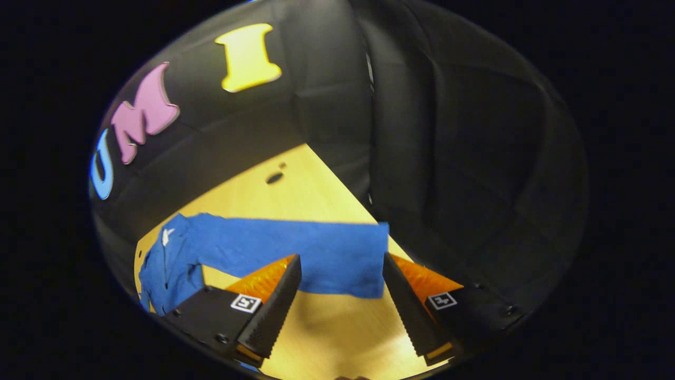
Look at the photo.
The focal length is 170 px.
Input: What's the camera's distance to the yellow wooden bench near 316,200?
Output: About 363 mm.
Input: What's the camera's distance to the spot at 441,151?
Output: About 449 mm.
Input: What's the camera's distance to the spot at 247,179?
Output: About 529 mm.
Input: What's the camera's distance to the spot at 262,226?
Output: About 315 mm.
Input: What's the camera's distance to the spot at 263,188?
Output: About 455 mm.
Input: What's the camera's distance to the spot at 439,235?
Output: About 606 mm.
